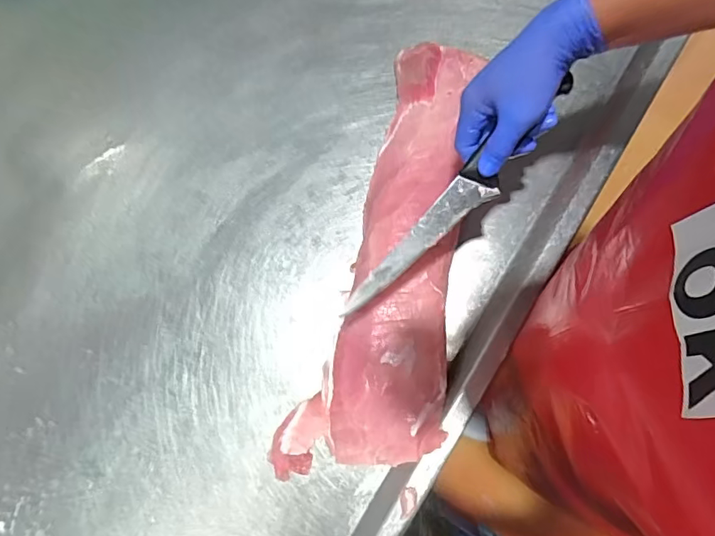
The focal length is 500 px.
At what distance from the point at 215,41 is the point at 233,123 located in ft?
0.418

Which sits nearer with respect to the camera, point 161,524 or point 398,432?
point 398,432

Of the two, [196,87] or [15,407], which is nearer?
[15,407]

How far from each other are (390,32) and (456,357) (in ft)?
1.542

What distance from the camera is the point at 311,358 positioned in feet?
2.098

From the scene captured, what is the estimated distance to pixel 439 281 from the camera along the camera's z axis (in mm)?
593

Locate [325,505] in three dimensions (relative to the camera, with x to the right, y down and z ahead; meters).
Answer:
(-0.037, 0.284, 0.594)

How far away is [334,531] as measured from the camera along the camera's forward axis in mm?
584

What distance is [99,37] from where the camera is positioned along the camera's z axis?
75.9 centimetres

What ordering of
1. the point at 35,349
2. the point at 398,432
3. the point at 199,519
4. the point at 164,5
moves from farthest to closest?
the point at 164,5 > the point at 35,349 > the point at 199,519 > the point at 398,432

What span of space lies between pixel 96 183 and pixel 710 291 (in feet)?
2.393

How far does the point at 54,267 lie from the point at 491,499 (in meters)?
1.172

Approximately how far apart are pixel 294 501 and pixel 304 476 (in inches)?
1.18

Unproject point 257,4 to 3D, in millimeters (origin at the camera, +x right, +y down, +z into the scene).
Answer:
(-143, -383, 744)

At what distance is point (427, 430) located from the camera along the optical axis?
1.821ft

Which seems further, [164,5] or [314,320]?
[164,5]

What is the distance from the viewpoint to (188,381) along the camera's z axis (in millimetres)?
644

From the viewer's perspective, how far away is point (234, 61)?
0.728 metres

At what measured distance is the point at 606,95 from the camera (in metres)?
0.653

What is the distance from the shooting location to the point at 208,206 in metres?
0.695

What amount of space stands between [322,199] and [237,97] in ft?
0.634

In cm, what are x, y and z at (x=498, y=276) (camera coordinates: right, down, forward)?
(18.0, 1.1, 62.4)

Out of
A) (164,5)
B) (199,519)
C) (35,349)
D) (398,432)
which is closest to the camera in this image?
(398,432)
